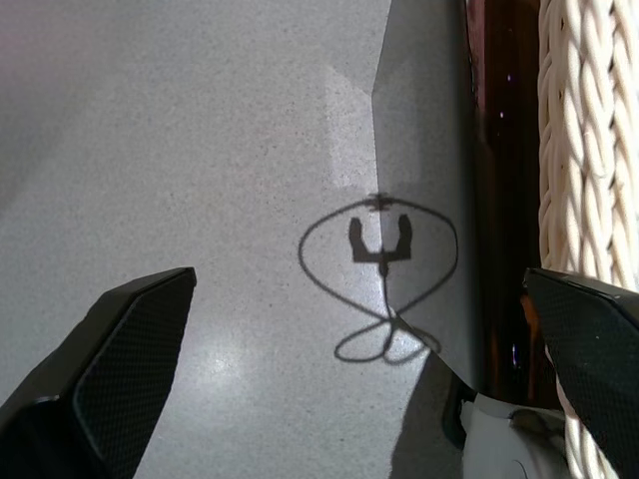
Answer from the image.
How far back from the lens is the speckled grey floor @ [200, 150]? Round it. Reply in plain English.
About 23 inches.
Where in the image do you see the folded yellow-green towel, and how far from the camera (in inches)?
This image doesn't seem to have a folded yellow-green towel in it.
